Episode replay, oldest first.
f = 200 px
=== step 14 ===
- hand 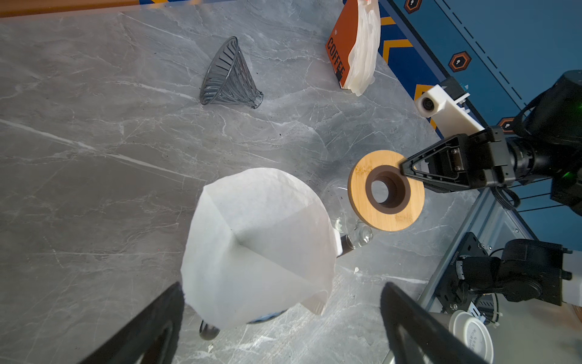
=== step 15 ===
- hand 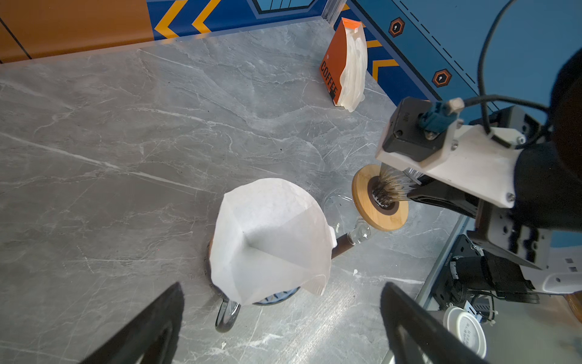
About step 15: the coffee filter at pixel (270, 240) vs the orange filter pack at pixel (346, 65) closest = coffee filter
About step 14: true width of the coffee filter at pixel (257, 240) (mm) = 107
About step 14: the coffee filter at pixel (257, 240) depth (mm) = 205
